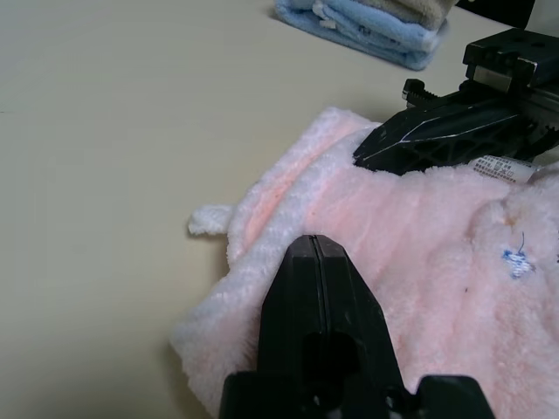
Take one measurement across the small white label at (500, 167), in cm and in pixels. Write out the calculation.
True size ≈ 2.7 cm
Endpoints: (471, 161), (530, 175)
Size in the image = √((530 − 471)² + (175 − 161)²) = 61 px
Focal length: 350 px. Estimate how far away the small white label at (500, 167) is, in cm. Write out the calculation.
Depth = focal length × true size / size in the image = 350 × 2.7 / 61 = 15.5 cm
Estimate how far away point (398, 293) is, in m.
0.10
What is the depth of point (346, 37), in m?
0.35
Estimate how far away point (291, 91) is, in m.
0.26
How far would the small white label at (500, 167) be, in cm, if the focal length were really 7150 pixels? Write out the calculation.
Depth = focal length × true size / size in the image = 7150 × 2.7 / 61 = 316.5 cm
